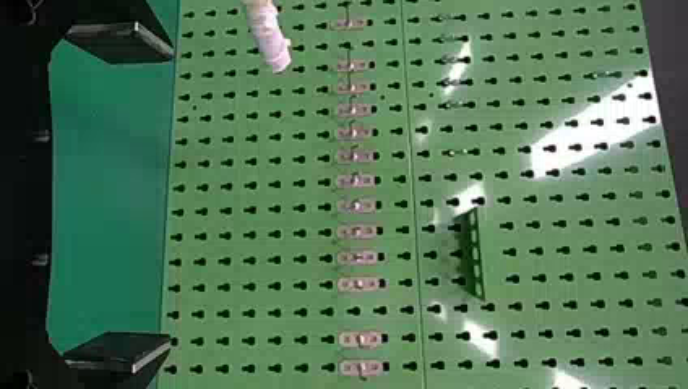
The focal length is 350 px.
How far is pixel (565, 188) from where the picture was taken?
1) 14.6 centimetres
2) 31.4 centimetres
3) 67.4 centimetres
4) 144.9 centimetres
3
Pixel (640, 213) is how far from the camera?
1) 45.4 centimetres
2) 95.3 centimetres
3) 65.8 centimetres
3
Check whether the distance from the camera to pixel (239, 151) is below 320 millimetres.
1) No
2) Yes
1
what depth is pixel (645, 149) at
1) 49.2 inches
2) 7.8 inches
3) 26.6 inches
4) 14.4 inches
3
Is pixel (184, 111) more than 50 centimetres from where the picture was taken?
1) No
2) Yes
2
